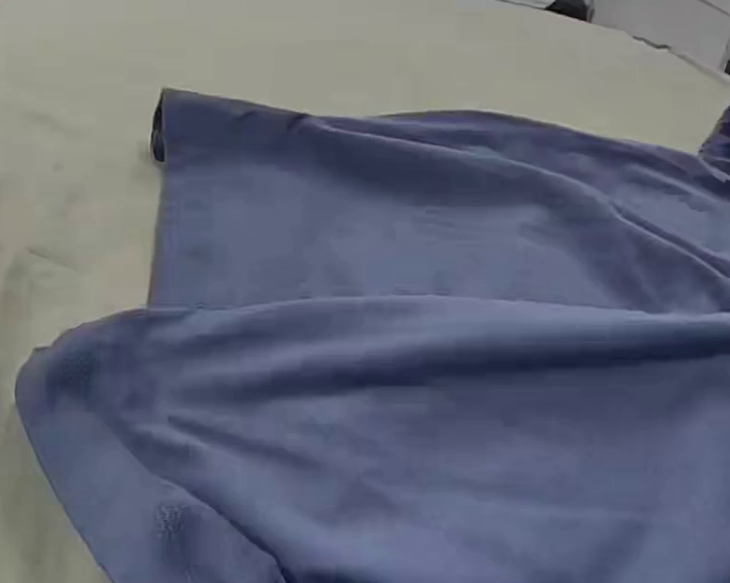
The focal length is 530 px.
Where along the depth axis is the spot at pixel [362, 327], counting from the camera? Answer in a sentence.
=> Its depth is about 201 millimeters.
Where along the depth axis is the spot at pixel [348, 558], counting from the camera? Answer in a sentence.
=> Its depth is about 139 millimeters.
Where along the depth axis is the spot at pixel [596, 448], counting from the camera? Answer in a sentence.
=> Its depth is about 191 millimeters.
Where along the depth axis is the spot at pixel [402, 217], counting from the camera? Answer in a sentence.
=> Its depth is about 263 millimeters.
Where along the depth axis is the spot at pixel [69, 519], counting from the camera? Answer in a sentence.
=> Its depth is about 119 millimeters.
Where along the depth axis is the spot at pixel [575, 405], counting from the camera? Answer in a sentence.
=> Its depth is about 203 millimeters.
